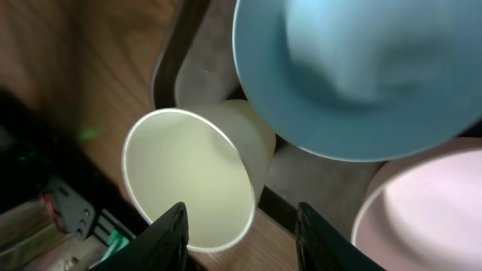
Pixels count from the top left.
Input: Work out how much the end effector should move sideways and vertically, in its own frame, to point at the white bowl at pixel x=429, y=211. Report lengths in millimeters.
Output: right: 126 and down: 42
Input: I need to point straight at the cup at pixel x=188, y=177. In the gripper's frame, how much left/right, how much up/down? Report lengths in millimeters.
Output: left: 34 and down: 25
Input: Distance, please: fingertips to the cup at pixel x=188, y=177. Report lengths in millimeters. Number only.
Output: 80
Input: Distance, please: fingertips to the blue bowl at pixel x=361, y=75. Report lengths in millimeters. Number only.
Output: 118
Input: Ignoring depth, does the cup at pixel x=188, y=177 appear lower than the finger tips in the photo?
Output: no
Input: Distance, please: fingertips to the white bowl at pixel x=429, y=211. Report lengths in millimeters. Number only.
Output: 143
